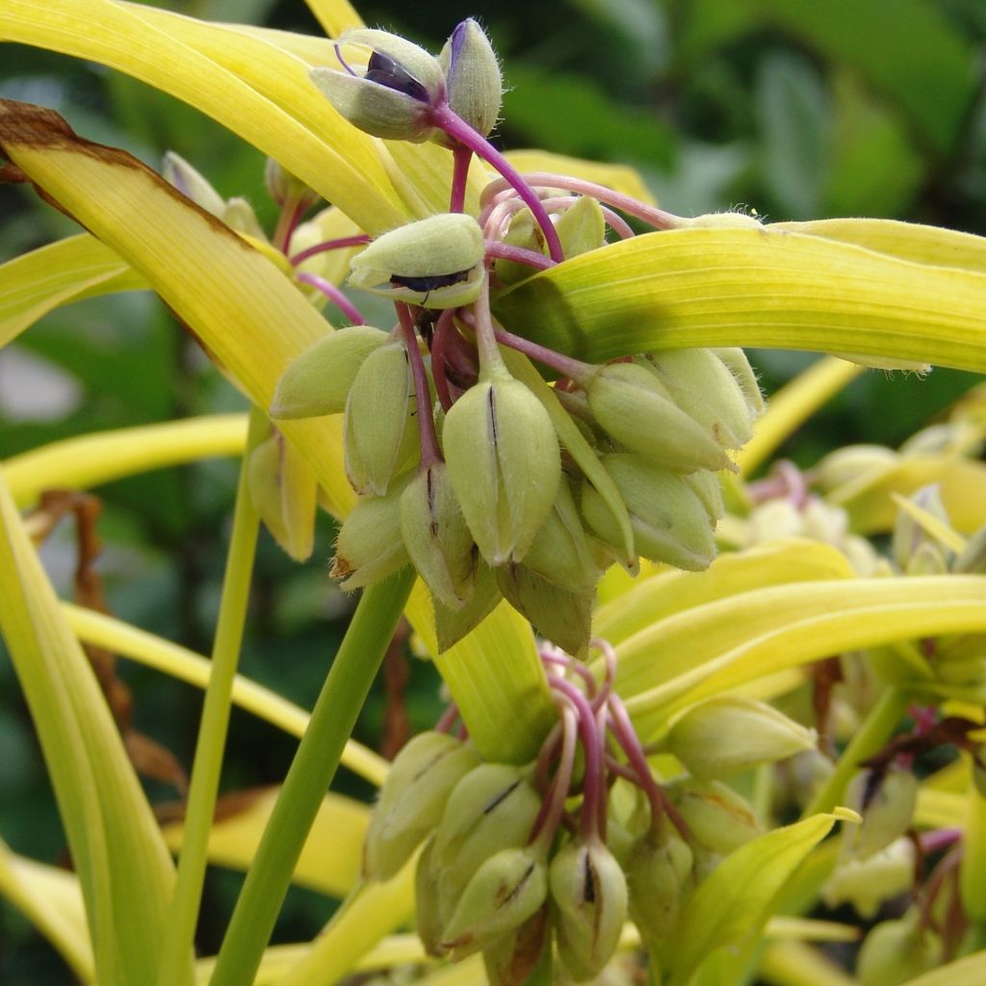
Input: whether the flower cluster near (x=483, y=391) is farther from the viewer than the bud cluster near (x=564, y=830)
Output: No
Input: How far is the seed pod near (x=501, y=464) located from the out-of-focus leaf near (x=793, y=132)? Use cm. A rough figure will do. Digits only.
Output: 32
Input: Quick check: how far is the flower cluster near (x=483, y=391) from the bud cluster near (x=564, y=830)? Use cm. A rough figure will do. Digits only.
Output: 5
